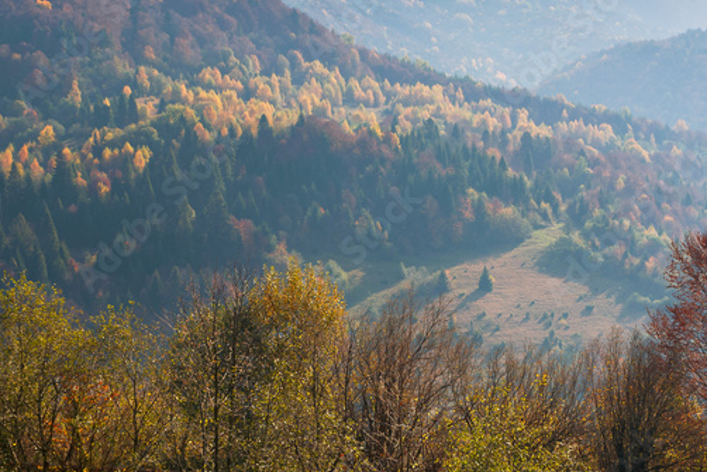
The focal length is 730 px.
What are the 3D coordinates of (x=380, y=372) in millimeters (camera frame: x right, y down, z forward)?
(1658, 7733, 40945)

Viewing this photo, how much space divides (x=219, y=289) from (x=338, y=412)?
6790mm

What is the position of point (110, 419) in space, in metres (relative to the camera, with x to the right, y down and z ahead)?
(-8.70, 6.77, 28.20)

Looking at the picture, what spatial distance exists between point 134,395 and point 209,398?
332 centimetres

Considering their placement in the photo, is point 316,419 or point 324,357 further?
point 324,357

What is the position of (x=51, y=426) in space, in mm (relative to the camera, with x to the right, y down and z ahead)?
(-10385, 6746, 27351)

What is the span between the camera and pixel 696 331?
32696 millimetres

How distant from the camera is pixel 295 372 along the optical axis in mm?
29546

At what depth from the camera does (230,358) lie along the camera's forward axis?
92.3ft

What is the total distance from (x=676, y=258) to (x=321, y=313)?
742 inches

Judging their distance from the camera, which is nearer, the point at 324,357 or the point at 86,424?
the point at 86,424

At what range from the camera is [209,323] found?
28.8 metres

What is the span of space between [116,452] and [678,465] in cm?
2699

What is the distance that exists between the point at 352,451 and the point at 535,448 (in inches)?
251

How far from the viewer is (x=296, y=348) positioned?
31567mm

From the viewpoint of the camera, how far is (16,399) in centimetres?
2695

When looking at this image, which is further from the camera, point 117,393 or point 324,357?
point 324,357

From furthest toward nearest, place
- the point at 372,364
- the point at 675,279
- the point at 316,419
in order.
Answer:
the point at 372,364, the point at 675,279, the point at 316,419

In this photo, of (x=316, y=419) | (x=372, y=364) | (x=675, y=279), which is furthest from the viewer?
(x=372, y=364)

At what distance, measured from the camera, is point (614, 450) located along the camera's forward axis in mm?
36449

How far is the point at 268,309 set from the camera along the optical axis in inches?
1517

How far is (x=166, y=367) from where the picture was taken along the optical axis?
29684 millimetres

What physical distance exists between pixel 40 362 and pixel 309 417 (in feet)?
31.5
